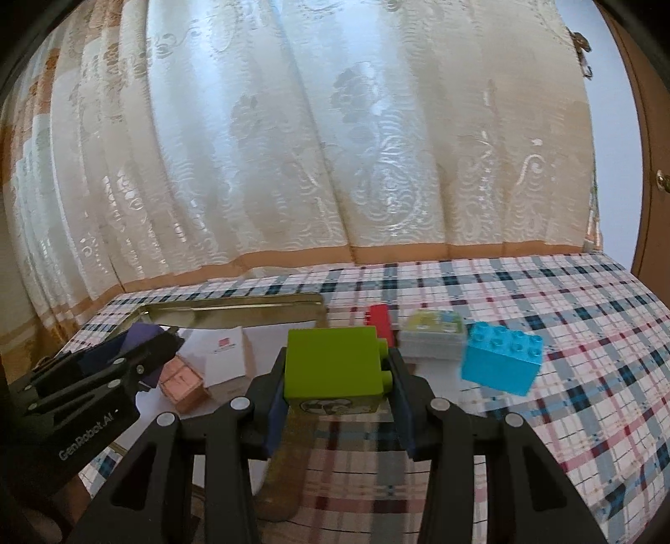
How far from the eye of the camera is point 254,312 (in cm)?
27.6

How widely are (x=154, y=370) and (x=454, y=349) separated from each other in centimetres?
20.7

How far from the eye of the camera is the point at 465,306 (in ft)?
0.895

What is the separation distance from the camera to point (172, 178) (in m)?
0.334

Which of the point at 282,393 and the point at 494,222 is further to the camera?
the point at 494,222

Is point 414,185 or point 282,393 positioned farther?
point 414,185

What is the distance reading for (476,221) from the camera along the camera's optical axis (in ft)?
1.109

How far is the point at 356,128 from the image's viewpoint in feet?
0.961

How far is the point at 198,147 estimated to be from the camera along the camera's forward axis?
1.091 ft

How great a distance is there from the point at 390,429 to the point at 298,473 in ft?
0.236

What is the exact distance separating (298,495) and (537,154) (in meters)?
0.471

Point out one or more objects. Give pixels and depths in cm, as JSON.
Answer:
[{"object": "green brick", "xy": [335, 362], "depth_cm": 9.8}]

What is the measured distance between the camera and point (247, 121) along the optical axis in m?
0.307

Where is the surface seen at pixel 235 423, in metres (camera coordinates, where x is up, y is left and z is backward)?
(-0.041, 0.031, -0.065)

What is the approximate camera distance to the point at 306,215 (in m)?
0.372

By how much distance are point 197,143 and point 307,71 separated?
210mm

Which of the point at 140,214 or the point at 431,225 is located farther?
the point at 140,214

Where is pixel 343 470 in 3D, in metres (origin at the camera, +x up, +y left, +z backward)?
(-0.121, -0.004, -0.139)
